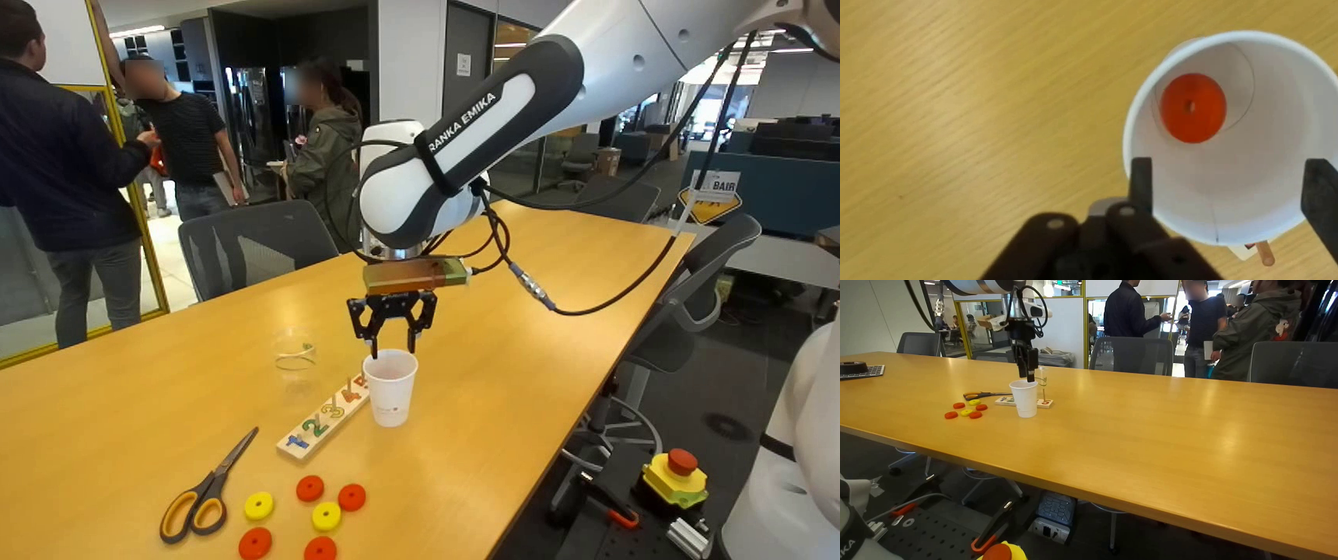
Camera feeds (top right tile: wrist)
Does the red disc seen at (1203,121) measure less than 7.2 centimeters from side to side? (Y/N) Y
